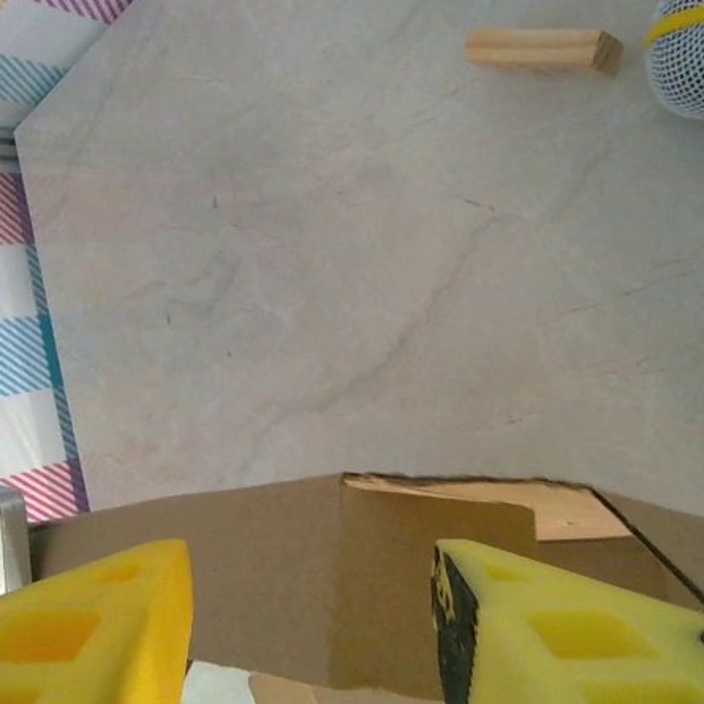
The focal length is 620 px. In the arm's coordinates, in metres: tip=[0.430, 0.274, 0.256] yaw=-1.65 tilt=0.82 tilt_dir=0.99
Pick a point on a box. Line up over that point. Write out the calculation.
Box: at (312, 568)
Spot straight below the gripper: (433, 507)
Offset right in the picture: about -0.017 m
Offset up in the picture: about -0.011 m
Picture right, in the arm's axes = (cos(yaw), sin(yaw)) = (cos(-1.65), sin(-1.65)) = (-0.079, -0.997)
Picture up, in the arm's axes = (-sin(yaw), cos(yaw)) = (0.997, -0.079)
Move = offset right * picture right + offset up * picture up = -0.017 * (-0.079, -0.997) + (-0.011) * (0.997, -0.079) = (-0.010, 0.018) m
New position = tip + move = (0.430, 0.274) + (-0.010, 0.018) = (0.420, 0.292) m
Distance to move = sqrt((-0.010)^2 + 0.018^2) = 0.021 m
Lined up before the move (within 0.02 m)? 0.021 >= 0.02, so no
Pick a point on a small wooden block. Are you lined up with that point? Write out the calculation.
Small wooden block: at (513, 49)
Spot straight below the gripper: (433, 507)
Offset right in the picture: about -0.064 m (measured in the arm's xy plane; from this camera angle, the point appears right of the landing spot)
Offset up in the picture: about 0.142 m
Picture right, in the arm's axes = (cos(yaw), sin(yaw)) = (cos(-1.65), sin(-1.65)) = (-0.079, -0.997)
Picture up, in the arm's axes = (-sin(yaw), cos(yaw)) = (0.997, -0.079)
Move = offset right * picture right + offset up * picture up = -0.064 * (-0.079, -0.997) + 0.142 * (0.997, -0.079) = (0.147, 0.053) m
New position = tip + move = (0.430, 0.274) + (0.147, 0.053) = (0.577, 0.327) m
Distance to move = sqrt(0.147^2 + 0.053^2) = 0.156 m
Lined up (within 0.02 m)? 0.156 >= 0.02, so no
